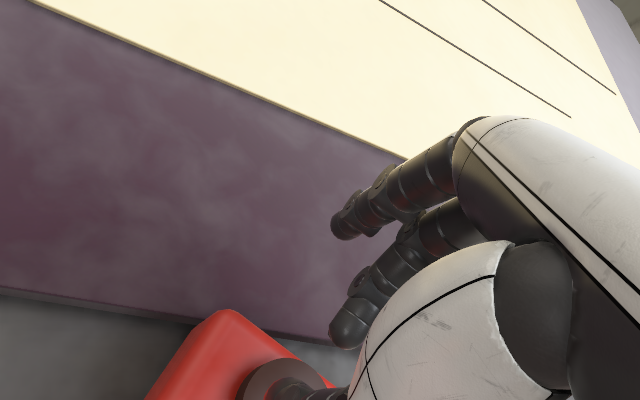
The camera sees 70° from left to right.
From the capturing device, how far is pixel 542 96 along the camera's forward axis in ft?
2.79

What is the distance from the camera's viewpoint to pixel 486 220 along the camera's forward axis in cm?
12.7

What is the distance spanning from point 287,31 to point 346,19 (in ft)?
0.38

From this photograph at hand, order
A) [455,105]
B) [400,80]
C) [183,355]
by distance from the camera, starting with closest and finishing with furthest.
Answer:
[183,355], [400,80], [455,105]

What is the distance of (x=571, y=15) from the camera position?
1.26 metres

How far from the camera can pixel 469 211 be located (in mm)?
142

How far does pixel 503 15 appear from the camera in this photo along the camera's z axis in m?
0.94

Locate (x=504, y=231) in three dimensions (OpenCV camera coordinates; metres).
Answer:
(0.047, 0.008, 0.116)

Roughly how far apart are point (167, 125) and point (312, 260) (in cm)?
16.3

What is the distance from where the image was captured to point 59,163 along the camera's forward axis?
30.9 cm

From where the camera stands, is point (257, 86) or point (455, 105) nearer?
point (257, 86)

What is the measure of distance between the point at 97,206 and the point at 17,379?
0.366 ft

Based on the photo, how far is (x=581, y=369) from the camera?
0.271 ft

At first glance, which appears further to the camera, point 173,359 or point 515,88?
point 515,88

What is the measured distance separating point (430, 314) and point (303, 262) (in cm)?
28.3

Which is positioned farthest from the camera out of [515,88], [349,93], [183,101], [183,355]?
[515,88]

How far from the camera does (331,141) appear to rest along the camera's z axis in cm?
47.3

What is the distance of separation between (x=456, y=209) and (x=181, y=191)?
22.3cm

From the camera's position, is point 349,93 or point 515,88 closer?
point 349,93

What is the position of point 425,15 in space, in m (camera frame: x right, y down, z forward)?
(0.168, -0.294, 0.728)

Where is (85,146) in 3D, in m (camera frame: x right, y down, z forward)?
(-0.166, -0.038, 0.324)

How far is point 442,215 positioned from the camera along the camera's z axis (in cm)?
21.1

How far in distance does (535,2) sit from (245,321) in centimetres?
115.2
